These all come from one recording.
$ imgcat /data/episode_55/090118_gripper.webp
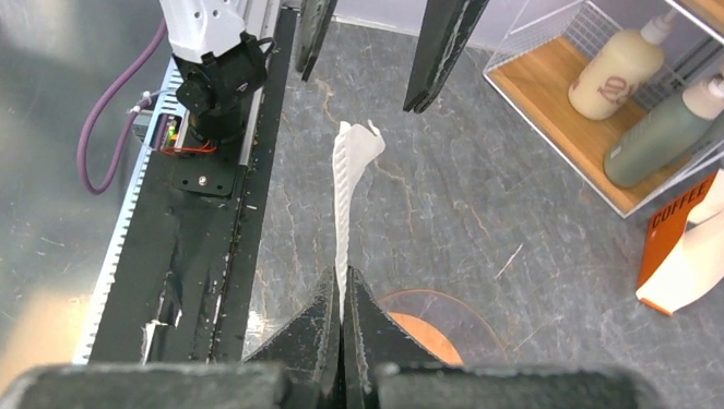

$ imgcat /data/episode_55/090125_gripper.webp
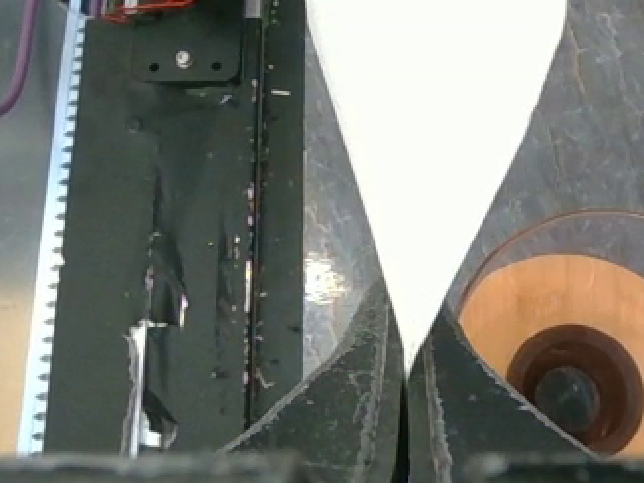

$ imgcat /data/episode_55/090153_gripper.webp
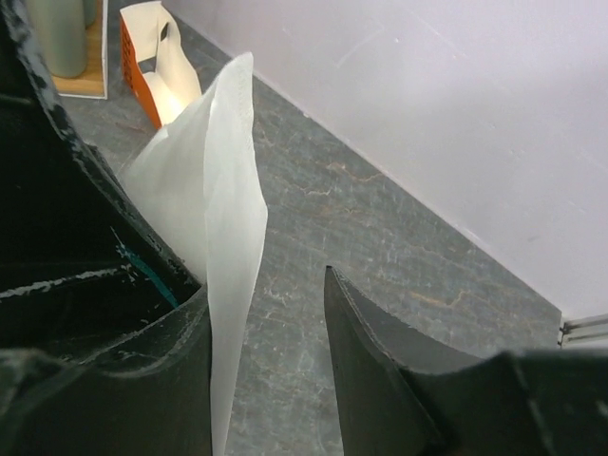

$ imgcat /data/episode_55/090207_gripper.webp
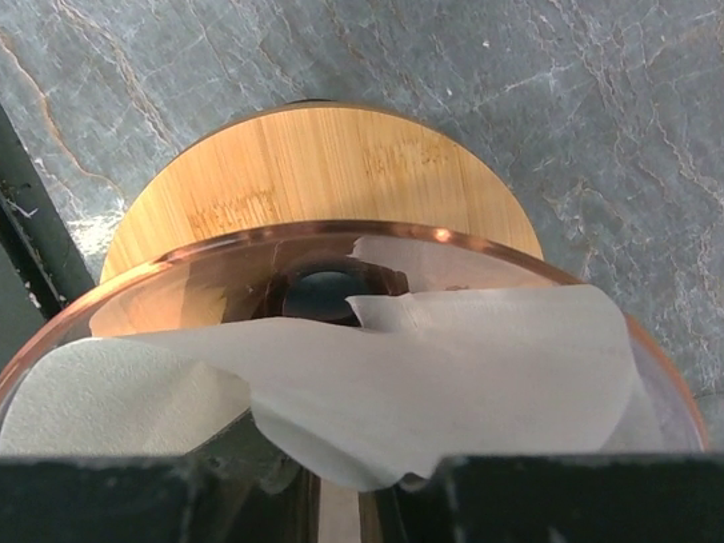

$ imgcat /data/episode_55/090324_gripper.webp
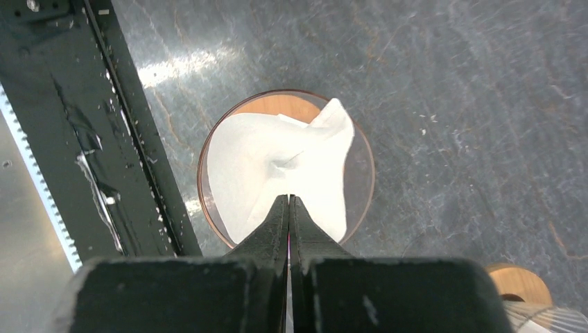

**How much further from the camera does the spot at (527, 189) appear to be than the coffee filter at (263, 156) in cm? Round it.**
About 28cm further away.

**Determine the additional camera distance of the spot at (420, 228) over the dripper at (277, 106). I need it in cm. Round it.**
Depth difference is 20cm.

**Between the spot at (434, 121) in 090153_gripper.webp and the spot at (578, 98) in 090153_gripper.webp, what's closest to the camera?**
Closer: the spot at (578, 98) in 090153_gripper.webp

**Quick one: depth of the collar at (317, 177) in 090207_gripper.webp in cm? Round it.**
The collar at (317, 177) in 090207_gripper.webp sits about 14cm away.

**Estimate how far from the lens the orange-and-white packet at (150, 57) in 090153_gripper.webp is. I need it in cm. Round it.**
Approximately 50cm.

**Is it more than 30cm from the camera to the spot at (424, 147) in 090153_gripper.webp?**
yes

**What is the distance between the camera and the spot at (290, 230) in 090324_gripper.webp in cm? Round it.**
The depth is 10cm.

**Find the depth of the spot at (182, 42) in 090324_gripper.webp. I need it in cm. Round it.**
The depth is 37cm.

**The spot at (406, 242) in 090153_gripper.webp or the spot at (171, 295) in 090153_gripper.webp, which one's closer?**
The spot at (171, 295) in 090153_gripper.webp, by the look of it.

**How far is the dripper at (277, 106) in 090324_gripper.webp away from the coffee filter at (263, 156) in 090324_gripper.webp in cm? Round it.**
It comes to 8cm.

